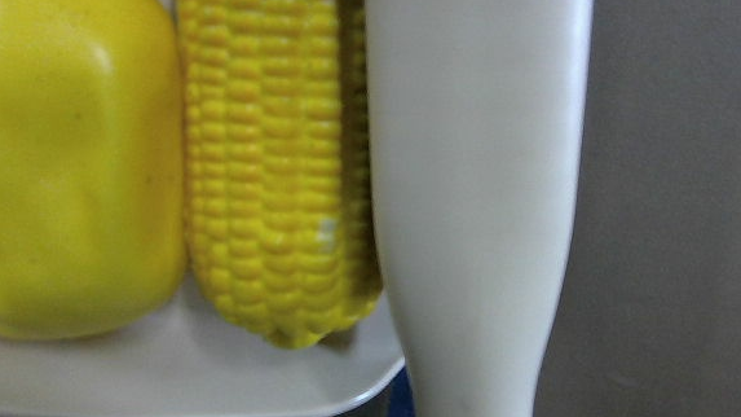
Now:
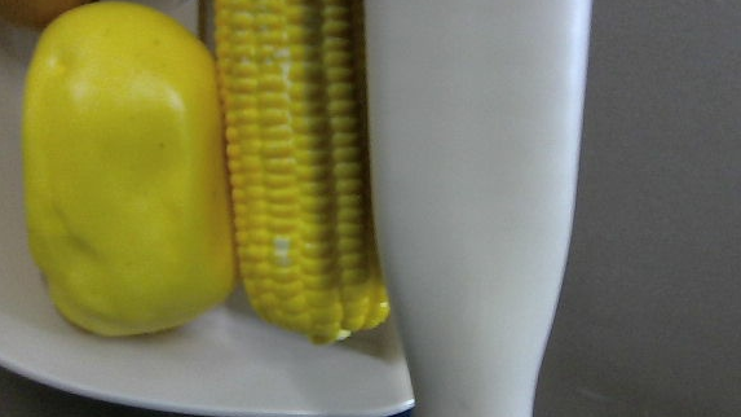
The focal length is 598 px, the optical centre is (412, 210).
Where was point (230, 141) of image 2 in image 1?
moved
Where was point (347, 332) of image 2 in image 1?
moved
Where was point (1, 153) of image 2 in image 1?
out of view
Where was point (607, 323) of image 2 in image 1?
[638, 303]
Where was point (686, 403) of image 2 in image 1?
[723, 394]
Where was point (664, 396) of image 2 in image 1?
[698, 387]
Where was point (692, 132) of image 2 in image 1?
out of view
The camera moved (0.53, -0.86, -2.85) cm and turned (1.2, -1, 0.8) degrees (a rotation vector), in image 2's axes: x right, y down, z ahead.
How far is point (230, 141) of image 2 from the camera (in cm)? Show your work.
Same point in image 1: it moved, so can't triangulate
Estimated depth: about 15.2 cm
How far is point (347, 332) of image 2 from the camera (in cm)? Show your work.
Same point in image 1: it moved, so can't triangulate
Estimated depth: about 15.7 cm
